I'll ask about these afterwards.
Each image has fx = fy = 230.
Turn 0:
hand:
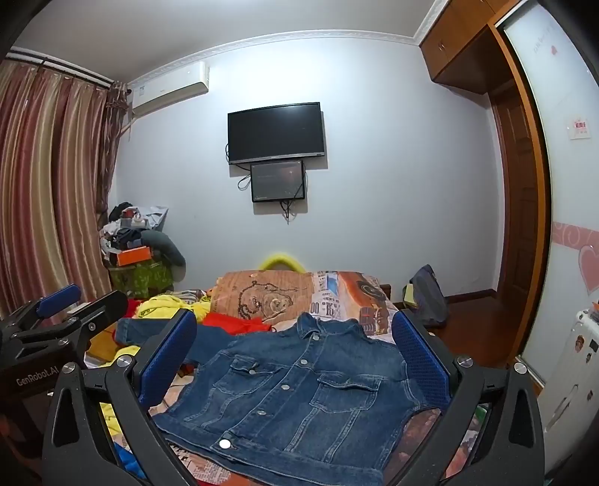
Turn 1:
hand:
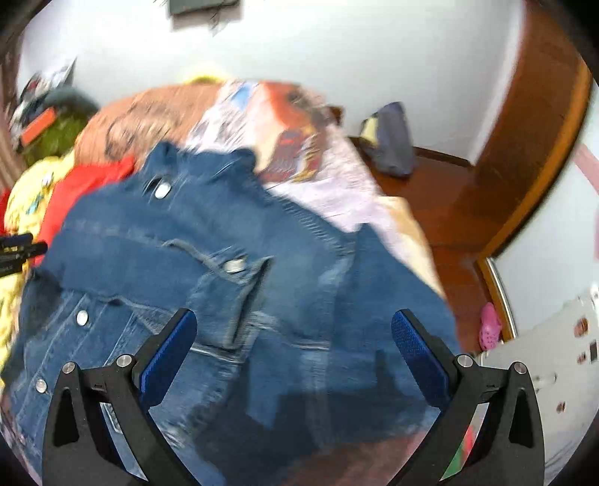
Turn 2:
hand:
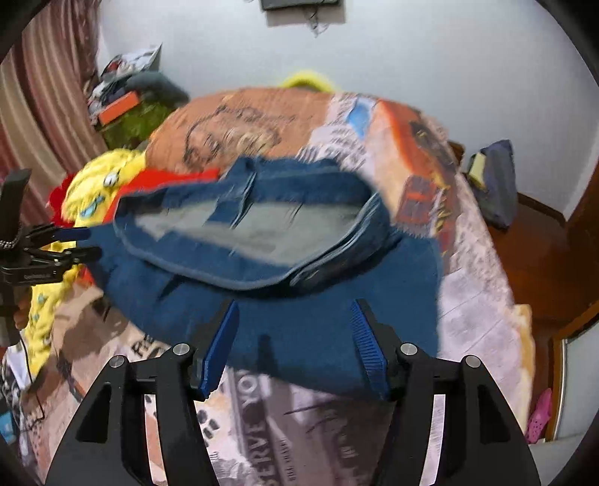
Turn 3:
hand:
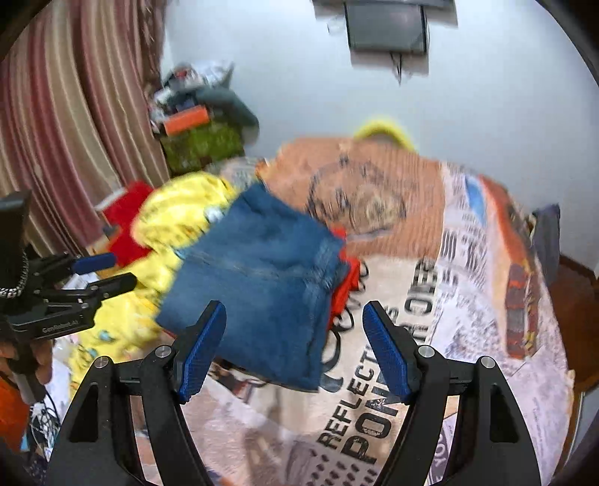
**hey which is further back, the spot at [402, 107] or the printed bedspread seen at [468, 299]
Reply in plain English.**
The spot at [402, 107], by depth.

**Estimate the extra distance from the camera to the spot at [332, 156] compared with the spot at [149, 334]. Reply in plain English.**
My estimate is 0.19 metres.

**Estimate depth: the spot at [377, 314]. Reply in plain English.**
Its depth is about 0.10 metres.

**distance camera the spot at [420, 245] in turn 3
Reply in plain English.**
Its depth is about 0.36 metres.

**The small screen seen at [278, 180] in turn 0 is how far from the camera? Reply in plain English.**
Estimated at 1.63 metres.

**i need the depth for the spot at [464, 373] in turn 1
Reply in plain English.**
I'd estimate 0.05 metres.

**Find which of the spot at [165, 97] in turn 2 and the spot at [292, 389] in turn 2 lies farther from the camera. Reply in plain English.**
The spot at [165, 97] in turn 2 is deeper.

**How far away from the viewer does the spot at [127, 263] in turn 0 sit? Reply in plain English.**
Roughly 1.39 metres.

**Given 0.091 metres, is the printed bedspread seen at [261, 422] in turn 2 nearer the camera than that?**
nope

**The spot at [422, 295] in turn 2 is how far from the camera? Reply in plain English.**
Close to 0.17 metres.

